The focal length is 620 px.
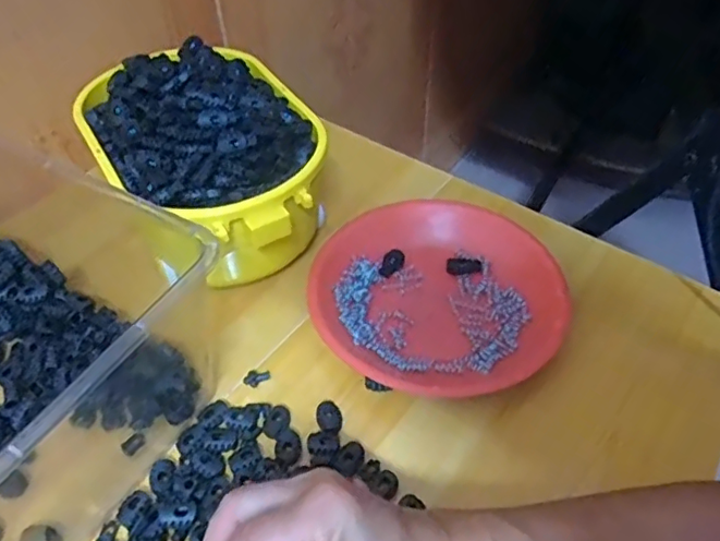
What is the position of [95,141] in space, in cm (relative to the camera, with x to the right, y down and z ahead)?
(-20.6, -10.0, 48.4)

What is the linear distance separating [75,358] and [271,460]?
0.549 feet

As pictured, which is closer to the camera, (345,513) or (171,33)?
(345,513)

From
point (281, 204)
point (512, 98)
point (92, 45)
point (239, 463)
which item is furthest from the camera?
point (512, 98)

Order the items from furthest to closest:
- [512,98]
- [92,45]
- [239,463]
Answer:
[512,98] → [92,45] → [239,463]

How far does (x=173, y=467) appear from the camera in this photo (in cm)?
40.9

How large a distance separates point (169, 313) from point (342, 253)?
0.150 m

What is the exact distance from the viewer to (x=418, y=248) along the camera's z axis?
1.760 ft

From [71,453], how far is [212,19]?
477 millimetres

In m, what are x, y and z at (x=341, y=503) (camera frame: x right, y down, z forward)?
(-0.008, 0.102, 0.273)

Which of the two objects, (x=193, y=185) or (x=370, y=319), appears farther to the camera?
(x=370, y=319)

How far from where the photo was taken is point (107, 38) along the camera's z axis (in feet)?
1.971

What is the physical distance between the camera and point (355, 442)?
41.5 cm

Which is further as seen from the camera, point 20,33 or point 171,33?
point 171,33

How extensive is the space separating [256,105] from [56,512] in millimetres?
325

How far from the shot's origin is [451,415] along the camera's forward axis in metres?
0.433

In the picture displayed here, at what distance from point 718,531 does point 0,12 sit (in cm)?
62.7

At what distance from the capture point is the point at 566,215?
157.4 centimetres

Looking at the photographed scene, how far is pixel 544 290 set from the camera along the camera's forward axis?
1.628ft

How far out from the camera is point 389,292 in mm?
506

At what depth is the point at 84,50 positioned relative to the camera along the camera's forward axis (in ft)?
1.933

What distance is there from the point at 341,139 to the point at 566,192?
1.015 metres

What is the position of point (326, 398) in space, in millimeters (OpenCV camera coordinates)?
(-24, 92, 449)
